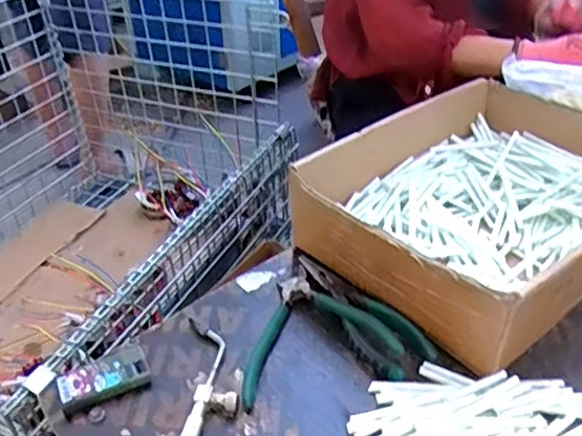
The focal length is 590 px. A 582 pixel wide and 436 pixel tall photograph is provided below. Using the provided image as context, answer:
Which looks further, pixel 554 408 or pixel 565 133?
pixel 565 133

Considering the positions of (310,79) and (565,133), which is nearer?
(565,133)

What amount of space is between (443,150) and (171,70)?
780 millimetres

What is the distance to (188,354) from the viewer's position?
1.591 ft

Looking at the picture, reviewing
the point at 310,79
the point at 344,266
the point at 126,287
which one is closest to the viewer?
the point at 344,266

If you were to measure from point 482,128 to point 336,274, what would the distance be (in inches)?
11.21

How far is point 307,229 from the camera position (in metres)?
0.559

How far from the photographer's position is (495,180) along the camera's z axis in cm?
64.5

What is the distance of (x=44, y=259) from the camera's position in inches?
49.88

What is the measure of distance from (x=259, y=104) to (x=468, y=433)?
0.954m

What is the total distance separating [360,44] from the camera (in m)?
1.028

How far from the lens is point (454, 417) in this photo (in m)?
0.412

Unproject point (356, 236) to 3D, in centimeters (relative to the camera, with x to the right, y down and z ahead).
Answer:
(5.5, 1.5, 49.7)

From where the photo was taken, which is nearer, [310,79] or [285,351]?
[285,351]

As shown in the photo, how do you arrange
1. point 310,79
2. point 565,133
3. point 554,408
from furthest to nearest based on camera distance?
point 310,79 → point 565,133 → point 554,408

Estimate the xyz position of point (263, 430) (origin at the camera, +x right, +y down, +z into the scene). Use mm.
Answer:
(-20, 153, 428)

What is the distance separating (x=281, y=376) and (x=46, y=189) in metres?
1.166

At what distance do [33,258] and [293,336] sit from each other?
0.957 metres

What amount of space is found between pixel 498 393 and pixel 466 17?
0.762 meters

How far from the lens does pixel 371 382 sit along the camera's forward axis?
0.457 metres

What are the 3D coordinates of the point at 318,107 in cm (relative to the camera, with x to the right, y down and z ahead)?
(5.5, -22.3, 119.6)

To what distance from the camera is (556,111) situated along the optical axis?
0.718m

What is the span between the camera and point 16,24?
1.303m
